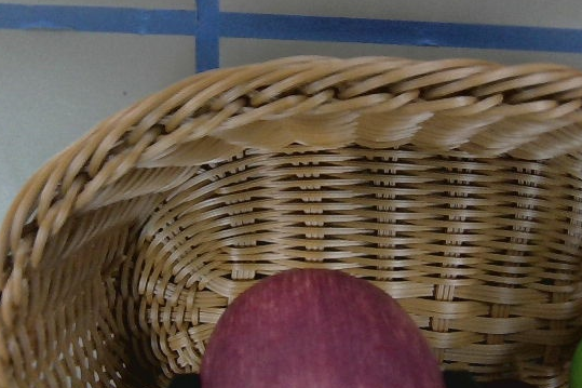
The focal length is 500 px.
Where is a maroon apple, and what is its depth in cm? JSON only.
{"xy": [321, 377], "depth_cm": 12.3}
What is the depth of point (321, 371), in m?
0.12
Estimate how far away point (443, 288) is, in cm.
24.6
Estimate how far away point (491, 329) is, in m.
0.26
